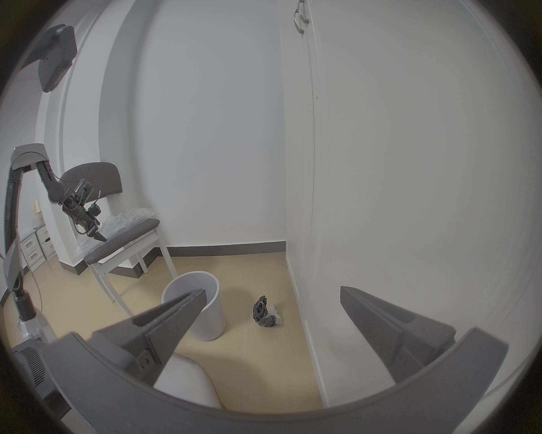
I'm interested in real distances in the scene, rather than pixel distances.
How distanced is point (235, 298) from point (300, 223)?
54.8cm

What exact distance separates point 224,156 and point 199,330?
2.934 ft

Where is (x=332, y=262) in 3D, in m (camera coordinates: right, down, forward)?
(0.118, 0.082, 0.253)

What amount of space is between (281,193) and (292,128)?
19.45 inches

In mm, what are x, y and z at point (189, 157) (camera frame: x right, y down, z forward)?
(-511, -385, 810)

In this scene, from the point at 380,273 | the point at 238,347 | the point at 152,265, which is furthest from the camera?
the point at 152,265

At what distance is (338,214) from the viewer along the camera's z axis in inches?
8.90

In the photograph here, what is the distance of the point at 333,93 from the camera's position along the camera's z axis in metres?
0.176

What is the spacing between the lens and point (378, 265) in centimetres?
13.6

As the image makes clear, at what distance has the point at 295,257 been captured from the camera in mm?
576

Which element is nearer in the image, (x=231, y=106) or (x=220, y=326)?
(x=220, y=326)

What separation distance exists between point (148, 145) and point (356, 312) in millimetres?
1235

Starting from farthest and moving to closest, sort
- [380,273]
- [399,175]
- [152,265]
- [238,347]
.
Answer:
1. [152,265]
2. [238,347]
3. [380,273]
4. [399,175]

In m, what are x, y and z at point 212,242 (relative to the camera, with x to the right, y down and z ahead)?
(-0.430, 0.178, 1.033)

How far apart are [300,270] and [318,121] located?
46.4cm

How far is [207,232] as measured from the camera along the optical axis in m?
1.004

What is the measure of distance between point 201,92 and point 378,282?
44.53 inches

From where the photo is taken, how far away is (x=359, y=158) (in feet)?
0.520

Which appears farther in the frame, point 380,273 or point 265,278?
point 265,278

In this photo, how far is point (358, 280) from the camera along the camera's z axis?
0.173 m

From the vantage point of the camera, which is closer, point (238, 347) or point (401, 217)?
point (401, 217)

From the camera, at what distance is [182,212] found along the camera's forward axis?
934mm

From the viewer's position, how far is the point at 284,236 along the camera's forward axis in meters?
1.054
